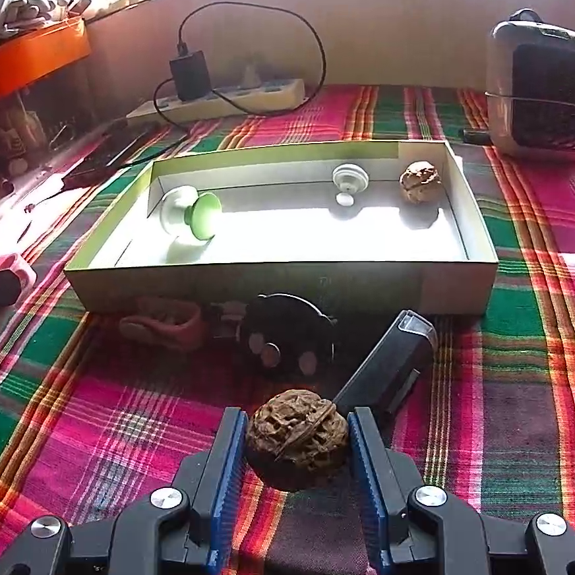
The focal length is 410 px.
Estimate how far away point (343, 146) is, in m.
0.285
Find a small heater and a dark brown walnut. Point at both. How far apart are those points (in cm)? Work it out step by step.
Small heater: pixel (543, 71), depth ≈ 24.9 cm
Dark brown walnut: pixel (297, 443), depth ≈ 10.4 cm
Offset across the image ≈ 32.3 cm
Depth offset = 24.9 - 10.4 = 14.5 cm
Distance = √(offset across the image² + depth offset²) = √(32.3² + 14.5²) = 35.4 cm
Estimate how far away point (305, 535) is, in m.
0.136
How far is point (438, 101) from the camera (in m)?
0.452
